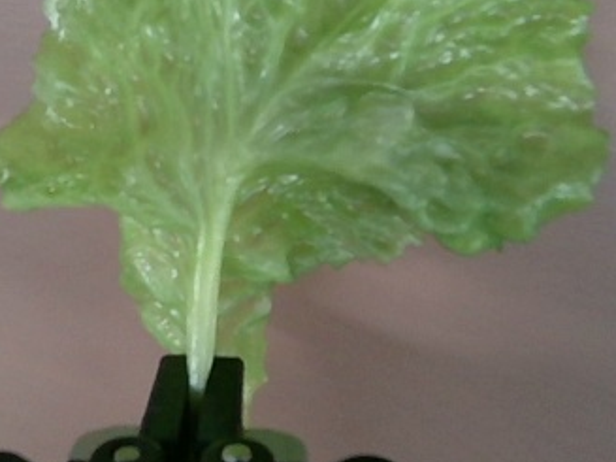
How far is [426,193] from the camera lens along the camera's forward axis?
14.7 centimetres

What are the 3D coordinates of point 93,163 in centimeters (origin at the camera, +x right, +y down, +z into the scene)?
(-4.6, -1.4, 15.1)

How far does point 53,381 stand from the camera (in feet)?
0.762

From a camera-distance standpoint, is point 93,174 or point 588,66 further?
point 588,66

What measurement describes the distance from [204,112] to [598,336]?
0.474ft

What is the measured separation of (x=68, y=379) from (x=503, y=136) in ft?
0.518

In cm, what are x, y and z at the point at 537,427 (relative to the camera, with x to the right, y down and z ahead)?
(6.9, 5.8, 23.4)

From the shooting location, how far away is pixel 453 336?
22.7 cm

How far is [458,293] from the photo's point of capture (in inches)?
8.82

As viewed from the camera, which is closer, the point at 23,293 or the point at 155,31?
the point at 155,31

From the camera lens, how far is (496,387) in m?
0.231

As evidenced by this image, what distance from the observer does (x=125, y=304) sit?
0.225m

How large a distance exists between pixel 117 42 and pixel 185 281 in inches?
2.05

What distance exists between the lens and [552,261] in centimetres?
22.1

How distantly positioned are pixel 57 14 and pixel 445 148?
8.5cm

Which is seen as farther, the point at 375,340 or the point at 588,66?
the point at 375,340

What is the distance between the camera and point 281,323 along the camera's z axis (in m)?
0.226
